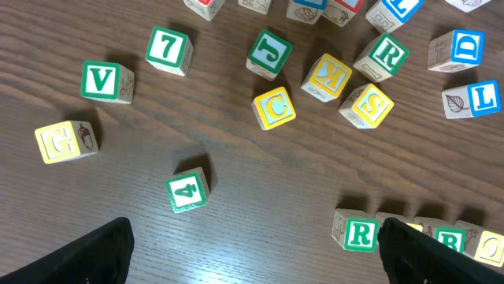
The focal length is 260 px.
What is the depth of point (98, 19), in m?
0.239
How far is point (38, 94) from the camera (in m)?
0.236
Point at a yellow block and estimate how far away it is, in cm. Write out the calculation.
Position in the image: (57, 139)
Opposite edges: (39, 147), (76, 137)
Apparent size = √((76 − 39)² + (147 − 137)²) = 38 px
True size ≈ 3.0 cm
Depth = focal length × true size ÷ apparent size = 260 × 3.0 ÷ 38 = 20.5 cm
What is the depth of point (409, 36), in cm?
26.0
